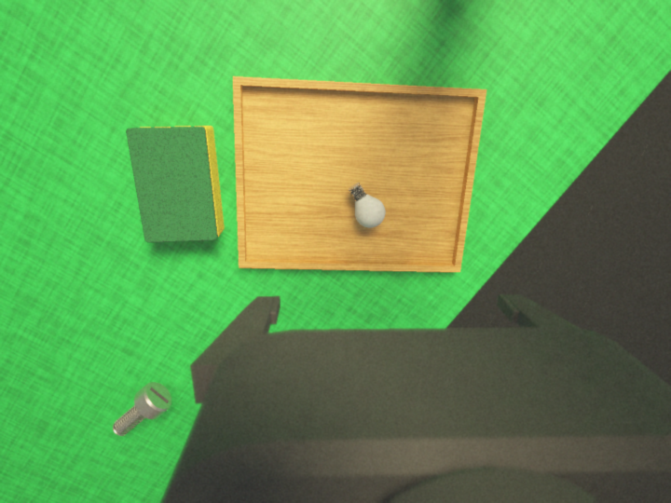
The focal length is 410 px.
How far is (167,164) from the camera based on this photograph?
371 mm

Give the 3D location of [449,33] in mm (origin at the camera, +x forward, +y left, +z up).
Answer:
(385, -108, 205)

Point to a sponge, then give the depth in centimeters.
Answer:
[176,183], 37.6 centimeters

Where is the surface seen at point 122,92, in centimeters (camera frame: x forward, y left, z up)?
(38.5, 20.0, 14.9)

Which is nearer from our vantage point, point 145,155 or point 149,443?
point 145,155

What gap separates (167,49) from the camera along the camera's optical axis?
1.233 feet

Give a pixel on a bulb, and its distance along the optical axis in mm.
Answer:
[366,207], 401 mm

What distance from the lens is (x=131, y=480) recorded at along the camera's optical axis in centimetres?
52.5

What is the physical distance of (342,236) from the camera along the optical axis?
43.7 cm

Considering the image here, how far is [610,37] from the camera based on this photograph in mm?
394

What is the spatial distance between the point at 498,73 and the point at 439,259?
19.5cm

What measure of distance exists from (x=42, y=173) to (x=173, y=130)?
6.07 inches

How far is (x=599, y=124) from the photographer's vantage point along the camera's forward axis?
0.419 meters

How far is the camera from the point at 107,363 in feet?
1.547

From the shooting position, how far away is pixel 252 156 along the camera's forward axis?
0.406 m

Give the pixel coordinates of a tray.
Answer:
(345, 148)

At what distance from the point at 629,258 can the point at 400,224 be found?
1060 mm

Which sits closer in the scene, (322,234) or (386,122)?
(386,122)

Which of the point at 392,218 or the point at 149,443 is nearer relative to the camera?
the point at 392,218

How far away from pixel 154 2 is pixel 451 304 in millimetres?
423

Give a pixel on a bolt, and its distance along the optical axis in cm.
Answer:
[144, 407], 44.9 cm
